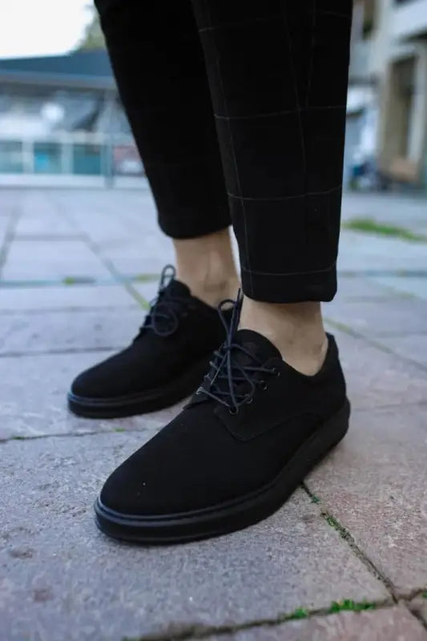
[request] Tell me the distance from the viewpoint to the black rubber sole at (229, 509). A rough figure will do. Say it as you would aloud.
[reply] one hundred centimetres
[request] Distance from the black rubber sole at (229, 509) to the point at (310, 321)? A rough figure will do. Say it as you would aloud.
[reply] twenty-five centimetres
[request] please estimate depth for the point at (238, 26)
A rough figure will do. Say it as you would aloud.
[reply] one hundred one centimetres
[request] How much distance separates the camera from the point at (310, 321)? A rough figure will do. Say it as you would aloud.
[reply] one hundred fifteen centimetres
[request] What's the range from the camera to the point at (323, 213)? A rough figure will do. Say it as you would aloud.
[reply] one hundred six centimetres
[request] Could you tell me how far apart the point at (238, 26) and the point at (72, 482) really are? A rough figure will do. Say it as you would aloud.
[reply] fifty centimetres
